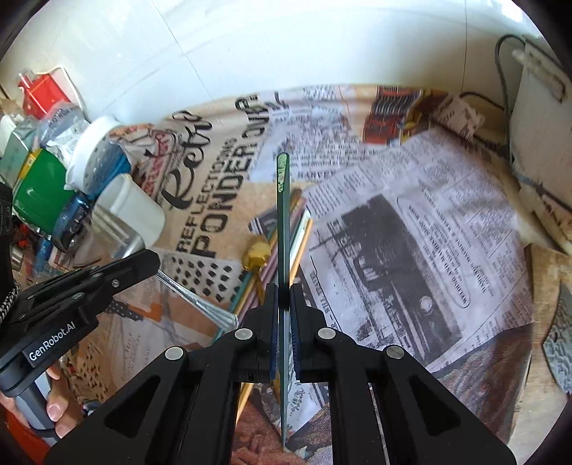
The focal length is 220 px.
How far is the gold spoon at (x=256, y=252) located from the point at (x=398, y=316)? No need to be exact. Use a full sentence.
The actual distance between the gold spoon at (x=256, y=252) and the point at (x=398, y=316) is close to 6 inches.
Ranking the gold spoon at (x=256, y=252) and the thin dark green chopstick at (x=282, y=229) by distance from the camera, which comes out farther? Use a full sentence.
Given the gold spoon at (x=256, y=252) and the thin dark green chopstick at (x=282, y=229), the farther one from the lens is the gold spoon.
depth from camera for the tabletop at (x=411, y=233)
No need to be exact. Use a full sentence.
Relative to the camera, the tabletop at (x=411, y=233) sits at a depth of 7 inches.
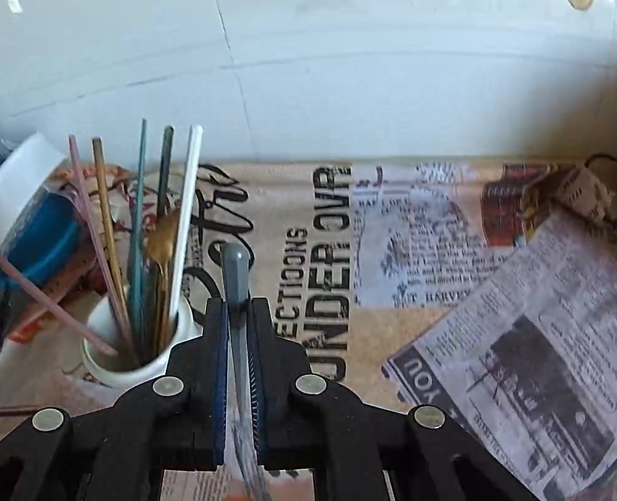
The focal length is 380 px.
How far is the grey chopstick at (x=236, y=279) located from the point at (x=486, y=60)? No need to be exact. Use a full sentence.
The actual distance between the grey chopstick at (x=236, y=279) and the point at (x=486, y=60) is close to 14 inches.
Ranking the point at (x=268, y=286) and the point at (x=388, y=399) by distance from the camera, which comes out farther? Use a full sentence.
Given the point at (x=268, y=286) and the point at (x=388, y=399), the farther one from the lens is the point at (x=268, y=286).
depth from camera for the grey chopstick at (x=236, y=279)
No need to be exact. Use a full sentence.
Relative to the camera, the grey chopstick at (x=236, y=279) sits at a depth of 5 inches.
